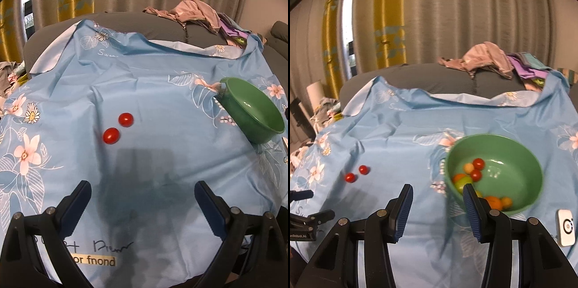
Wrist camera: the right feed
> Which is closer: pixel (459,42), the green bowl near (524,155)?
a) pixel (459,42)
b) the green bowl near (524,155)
b) the green bowl near (524,155)
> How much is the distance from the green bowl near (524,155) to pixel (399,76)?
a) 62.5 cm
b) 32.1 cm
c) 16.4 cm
a) 62.5 cm
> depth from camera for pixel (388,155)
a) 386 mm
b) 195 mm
a) 386 mm
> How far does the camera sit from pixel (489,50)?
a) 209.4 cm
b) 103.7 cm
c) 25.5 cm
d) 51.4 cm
d) 51.4 cm
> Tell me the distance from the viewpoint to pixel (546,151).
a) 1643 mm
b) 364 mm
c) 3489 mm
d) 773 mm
b) 364 mm
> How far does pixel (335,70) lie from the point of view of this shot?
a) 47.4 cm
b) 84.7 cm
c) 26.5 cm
b) 84.7 cm
